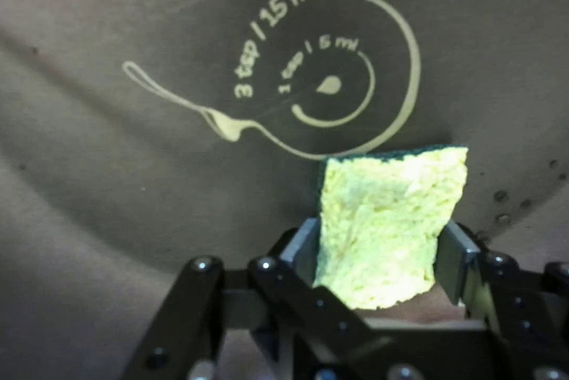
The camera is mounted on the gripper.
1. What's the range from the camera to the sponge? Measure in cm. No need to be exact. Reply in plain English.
I'd estimate 14 centimetres.
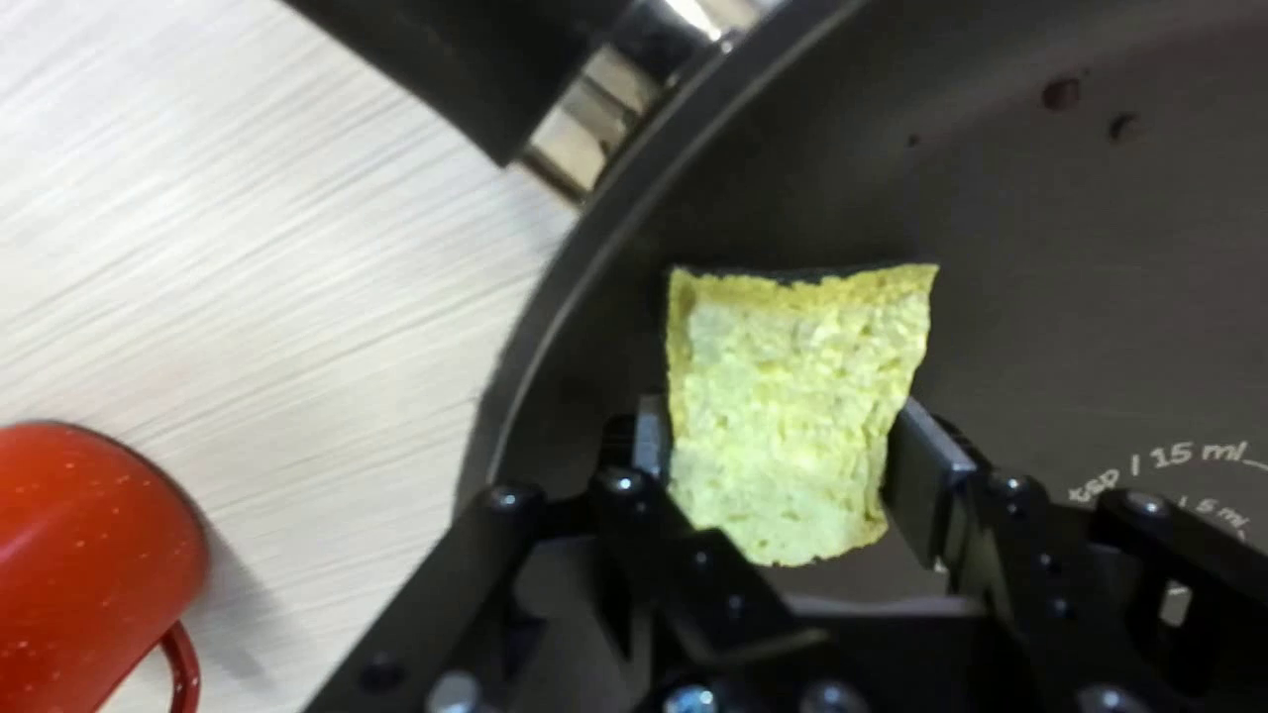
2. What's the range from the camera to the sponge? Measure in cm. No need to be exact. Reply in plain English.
I'd estimate 14 centimetres.
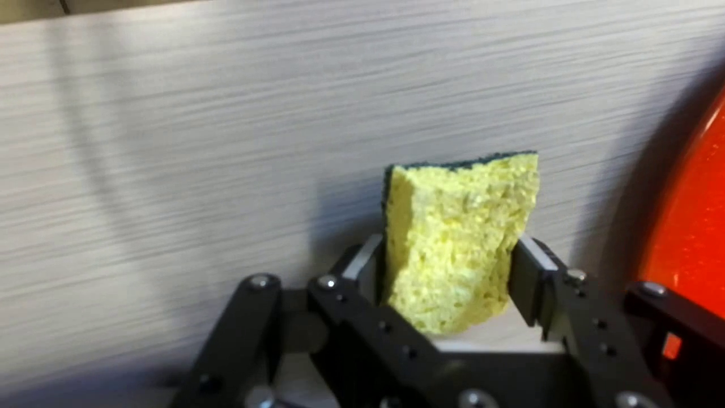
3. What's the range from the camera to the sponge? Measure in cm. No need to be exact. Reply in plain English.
I'd estimate 13 centimetres.
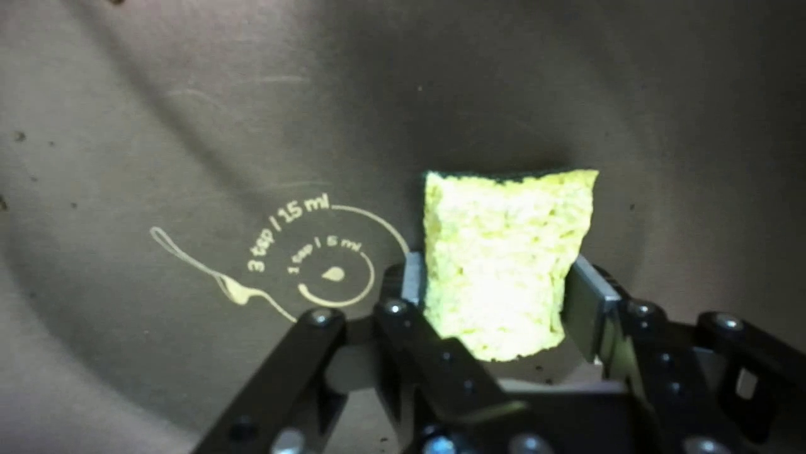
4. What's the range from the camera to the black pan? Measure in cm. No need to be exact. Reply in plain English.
I'd estimate 14 centimetres.
